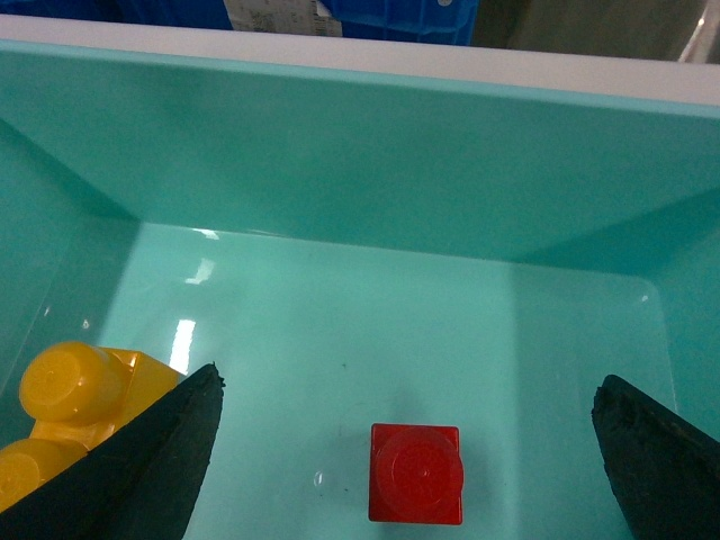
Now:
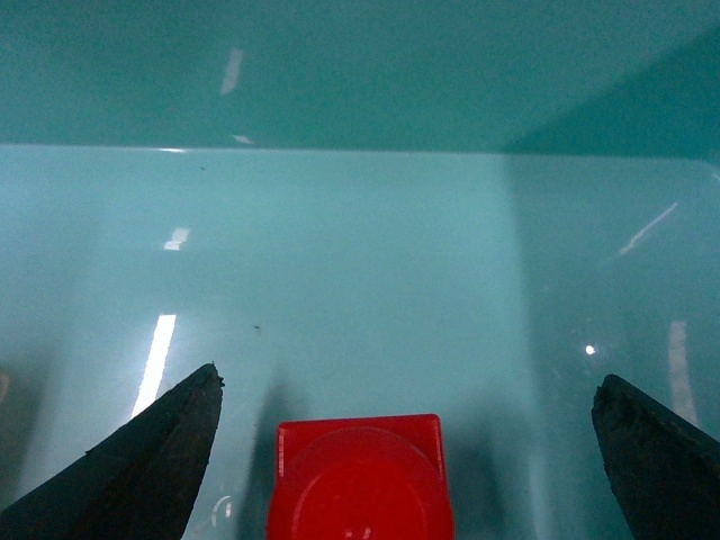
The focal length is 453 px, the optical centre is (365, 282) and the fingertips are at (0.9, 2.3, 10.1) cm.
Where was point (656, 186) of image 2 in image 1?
[610, 292]
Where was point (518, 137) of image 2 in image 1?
[522, 253]
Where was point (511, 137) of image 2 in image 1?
[517, 253]
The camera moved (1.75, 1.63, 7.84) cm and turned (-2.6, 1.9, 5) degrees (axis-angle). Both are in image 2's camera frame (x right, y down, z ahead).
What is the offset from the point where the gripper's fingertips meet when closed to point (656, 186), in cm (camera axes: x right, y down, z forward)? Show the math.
Match in image 1: (610, 292)
Lens distortion: small
With the camera's turn undone = (610, 292) rotated by (2.6, -1.9, -5) degrees = (590, 251)
Shift in x = 590 - 656 = -66 px
Pixels from centre = 590 - 365 = 225 px
Depth = (focal length * move right - pixels from centre * move ahead) / shift = (453 * 1.75 - 225 * 7.84) / (-66) = (792.75 - 1764) / (-66) = -971.25 / (-66) = 14.7 cm
Right of the camera = (x - centre x) * depth / focal length = (656 - 365) * 14.7 / 453 = 9.4 cm
Down from the camera = (y - centre y) * depth / focal length = (186 - 282) * 14.7 / 453 = -3.1 cm
From the fingertips = (right, down, depth) - fingertips = (9.4, -3.1, 14.7) - (0.9, 2.3, 10.1) = (8.5, -5.4, 4.6) cm
Is that point where the fingertips would close? no
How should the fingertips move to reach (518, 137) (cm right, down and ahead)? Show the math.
Match in image 1: (522, 253)
Lens distortion: small
With the camera's turn undone = (522, 253) rotated by (2.6, -1.9, -5) degrees = (502, 220)
Shift in y = 220 - 137 = 83 px
Pixels from centre = 220 - 282 = -62 px
Depth = (focal length * move down - pixels from centre * move ahead) / shift = (453 * 1.63 - (-62) * 7.84) / 83 = (738.39 - (-486.08)) / 83 = 1224.47 / 83 = 14.8 cm
Right of the camera = (x - centre x) * depth / focal length = (518 - 365) * 14.8 / 453 = 5.0 cm
Down from the camera = (y - centre y) * depth / focal length = (137 - 282) * 14.8 / 453 = -4.7 cm
From the fingertips = (right, down, depth) - fingertips = (5.0, -4.7, 14.8) - (0.9, 2.3, 10.1) = (4.1, -7.0, 4.7) cm
Is that point where the fingertips would close? no
